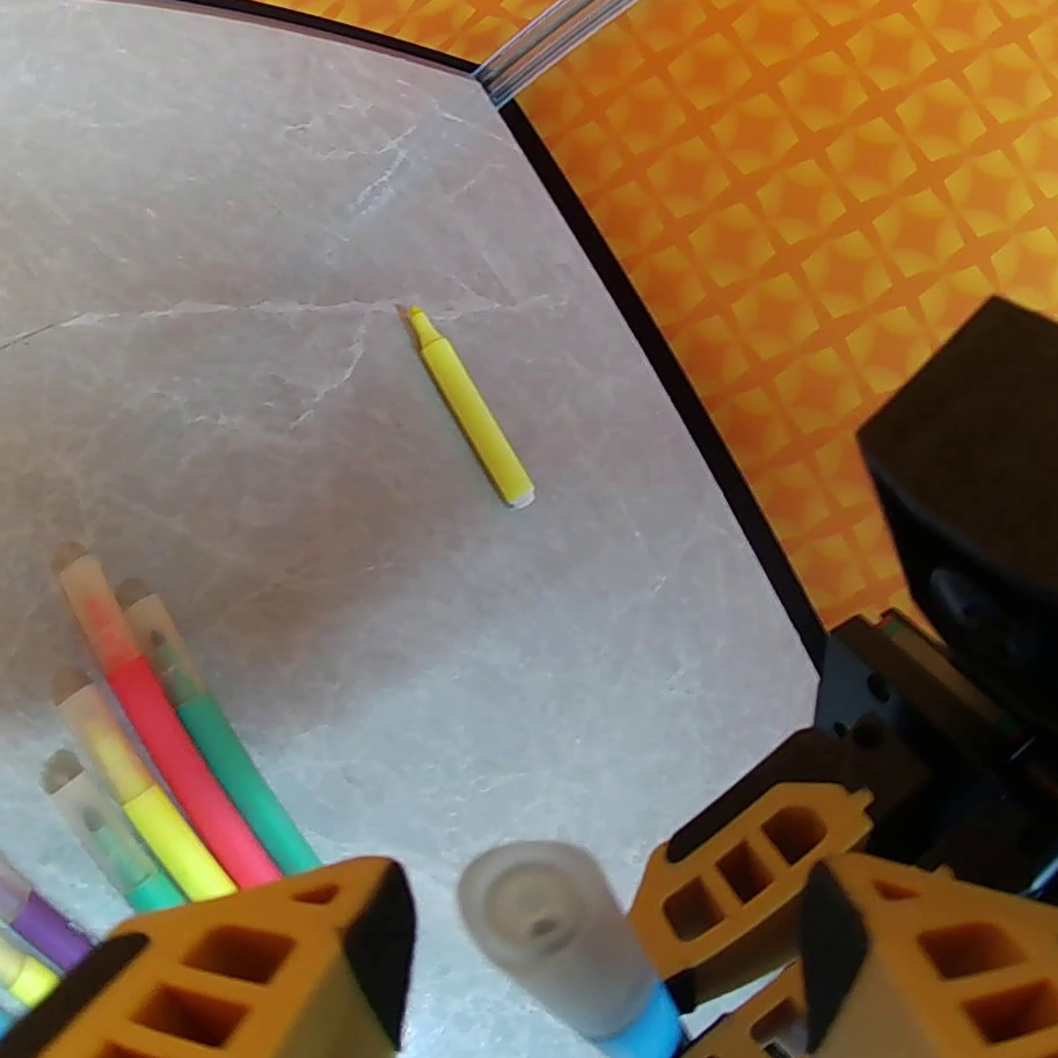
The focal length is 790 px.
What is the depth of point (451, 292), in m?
0.450
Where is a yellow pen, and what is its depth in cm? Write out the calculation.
Pixel: (502, 465)
Edge pixels: (410, 309), (525, 504)
Size in the image = √((525 - 410)² + (504 - 309)²) = 226 px
Real size ≈ 12.1 cm
Depth = focal length · real size / size in the image = 790 · 12.1 / 226 = 42.3 cm
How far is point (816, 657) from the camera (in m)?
0.660
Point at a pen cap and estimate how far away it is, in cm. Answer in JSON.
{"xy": [538, 905], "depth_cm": 7.4}
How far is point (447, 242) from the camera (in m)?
0.471
